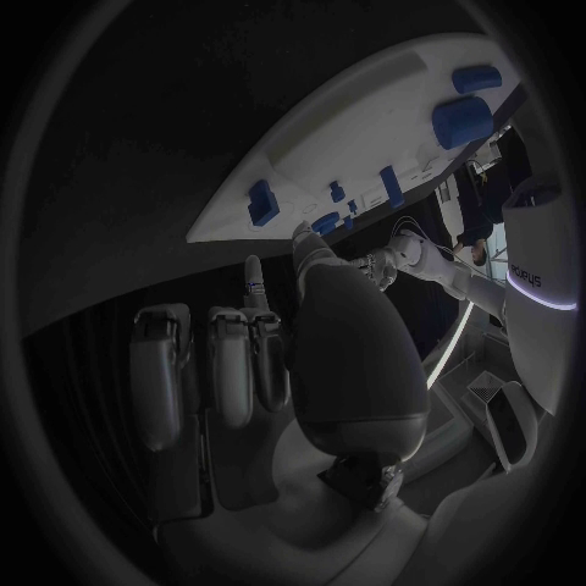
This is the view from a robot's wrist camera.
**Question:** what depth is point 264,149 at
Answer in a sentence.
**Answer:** The camera is separated from point 264,149 by 0.088m.

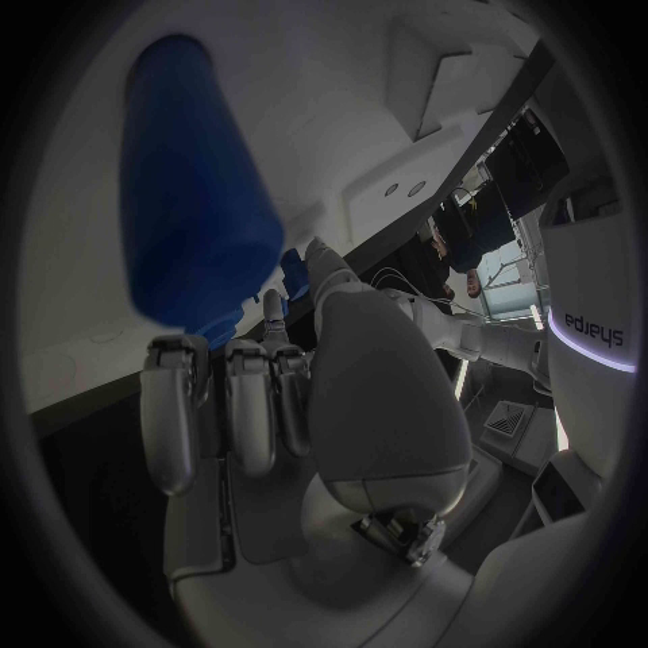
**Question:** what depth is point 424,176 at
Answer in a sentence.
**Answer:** The camera is separated from point 424,176 by 0.133m.

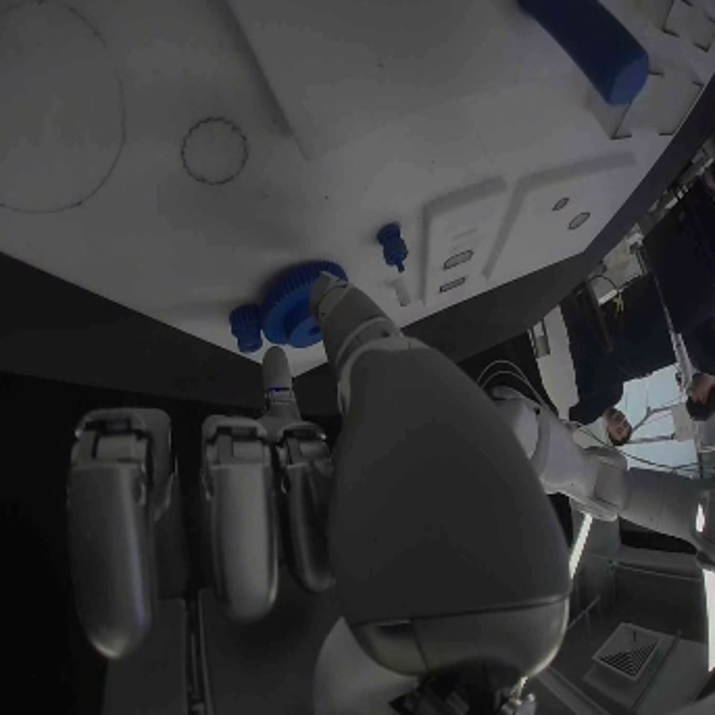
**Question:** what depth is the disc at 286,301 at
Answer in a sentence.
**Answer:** The camera is separated from the disc at 286,301 by 0.156m.

